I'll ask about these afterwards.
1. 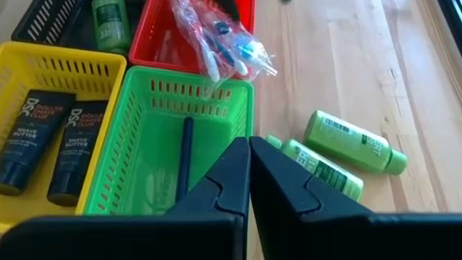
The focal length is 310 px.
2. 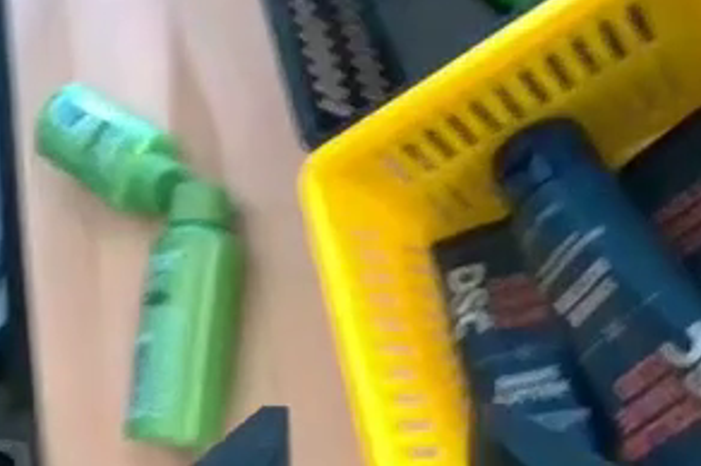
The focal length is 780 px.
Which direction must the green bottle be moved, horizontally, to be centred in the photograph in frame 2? right
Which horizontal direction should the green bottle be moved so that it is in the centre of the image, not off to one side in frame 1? left
